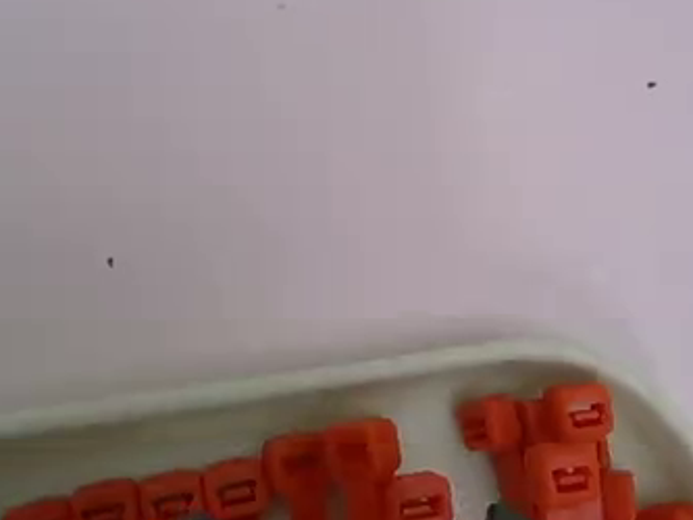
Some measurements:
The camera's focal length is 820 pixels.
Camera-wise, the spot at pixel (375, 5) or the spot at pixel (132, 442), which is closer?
The spot at pixel (132, 442), by the look of it.
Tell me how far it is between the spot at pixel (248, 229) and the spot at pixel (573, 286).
Just about 0.059 metres.
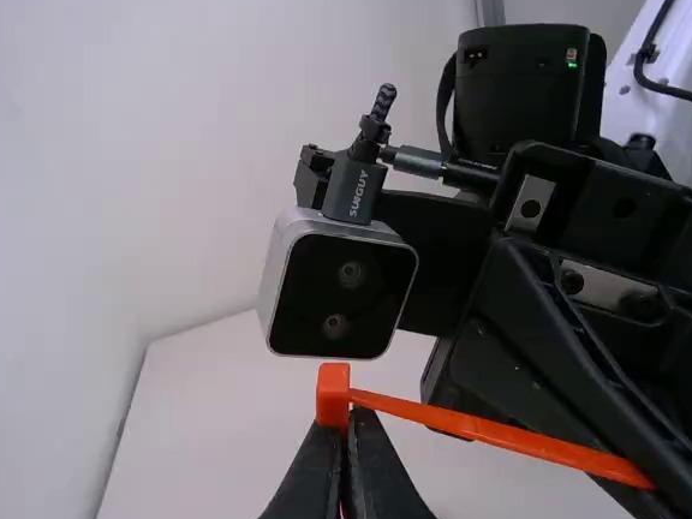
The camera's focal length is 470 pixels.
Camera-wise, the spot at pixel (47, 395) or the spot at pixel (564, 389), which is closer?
The spot at pixel (564, 389), by the look of it.
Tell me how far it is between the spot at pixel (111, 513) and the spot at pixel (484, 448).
Just about 0.465 metres.
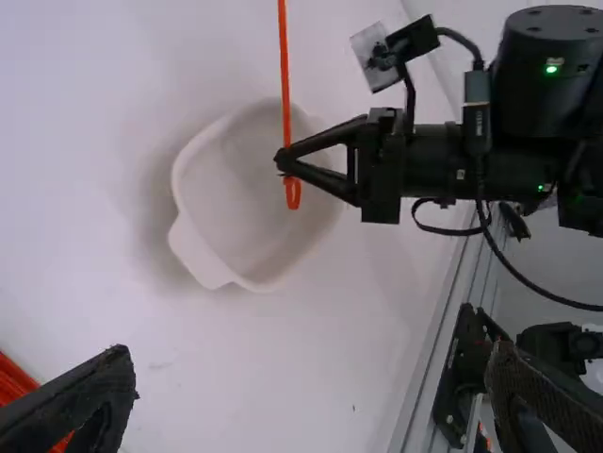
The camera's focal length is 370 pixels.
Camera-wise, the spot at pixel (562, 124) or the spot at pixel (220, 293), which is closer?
The spot at pixel (562, 124), by the look of it.
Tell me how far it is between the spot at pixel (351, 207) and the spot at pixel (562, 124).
Just about 0.285 metres.
